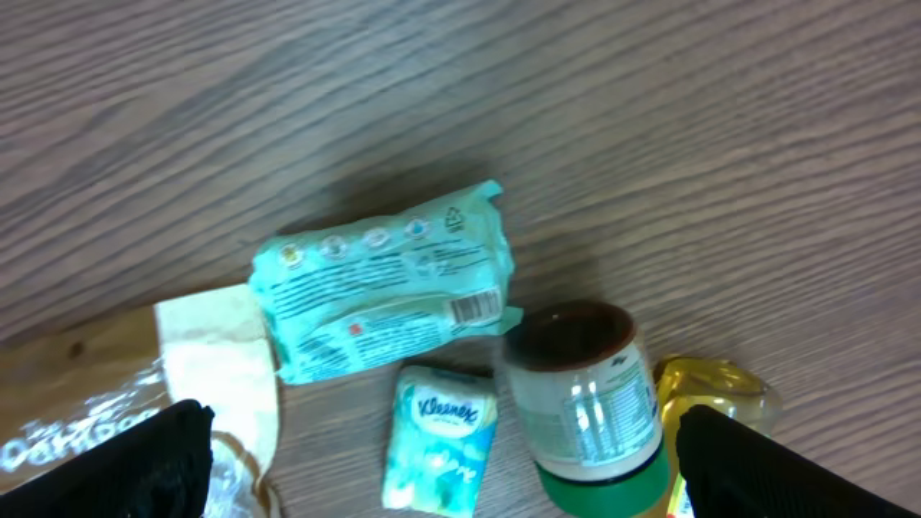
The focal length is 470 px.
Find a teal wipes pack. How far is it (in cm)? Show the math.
Pixel: (382, 287)
Edge pixels: (267, 317), (510, 253)
Size in pixels = √((510 − 267)² + (317 − 253)²) = 251 px
Physical size ≈ 12.0 cm
Distance from the camera = focal length × physical size ÷ size in pixels = 470 × 12.0 ÷ 251 = 22.5 cm
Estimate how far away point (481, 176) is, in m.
0.23
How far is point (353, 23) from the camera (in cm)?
21.2
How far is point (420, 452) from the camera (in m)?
0.24
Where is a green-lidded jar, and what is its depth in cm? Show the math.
Pixel: (580, 380)
Edge pixels: (523, 427), (655, 396)
Size in pixels = √((655 − 523)² + (427 − 396)²) = 136 px
Physical size ≈ 6.1 cm
Distance from the camera = focal length × physical size ÷ size in pixels = 470 × 6.1 ÷ 136 = 21.1 cm
